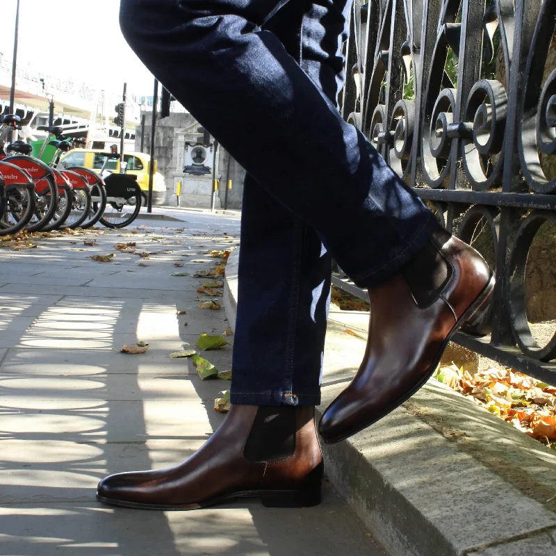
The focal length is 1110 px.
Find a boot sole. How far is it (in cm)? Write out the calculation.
Pixel: (263, 495)
Endpoints: (96, 499), (320, 497)
Span in the image = √((320 - 96)² + (499 - 497)²) = 224 px
Physical span ≈ 30.8 cm
Depth = focal length × physical span / span in the image = 1110 × 30.8 / 224 = 152.6 cm
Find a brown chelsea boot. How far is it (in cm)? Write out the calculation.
Pixel: (234, 465)
Endpoints: (99, 499), (317, 445)
Span in the image = √((317 - 99)² + (499 - 445)²) = 225 px
Physical span ≈ 31.0 cm
Depth = focal length × physical span / span in the image = 1110 × 31.0 / 225 = 152.9 cm
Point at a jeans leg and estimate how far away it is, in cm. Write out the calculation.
Pixel: (278, 306)
Endpoints: (265, 191), (280, 402)
Span in the image = √((280 - 265)² + (402 - 191)²) = 212 px
Physical span ≈ 28.8 cm
Depth = focal length × physical span / span in the image = 1110 × 28.8 / 212 = 150.8 cm
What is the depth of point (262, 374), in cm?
150.9
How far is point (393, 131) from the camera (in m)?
2.094
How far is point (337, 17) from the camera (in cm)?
152.3
